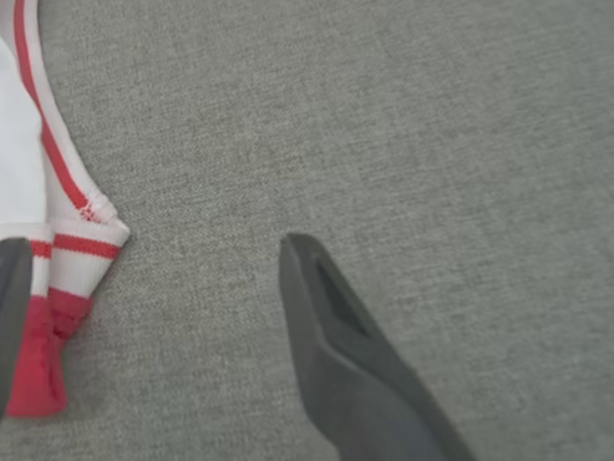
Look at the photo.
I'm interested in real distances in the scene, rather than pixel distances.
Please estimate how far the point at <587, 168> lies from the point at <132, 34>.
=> 0.13 meters.
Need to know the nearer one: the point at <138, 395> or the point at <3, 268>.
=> The point at <3, 268>.
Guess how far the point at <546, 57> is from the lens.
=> 0.17 meters.
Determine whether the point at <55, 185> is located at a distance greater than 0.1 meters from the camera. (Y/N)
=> Y.
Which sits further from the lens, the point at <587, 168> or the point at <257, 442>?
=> The point at <587, 168>.
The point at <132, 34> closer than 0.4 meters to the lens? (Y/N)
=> Y.
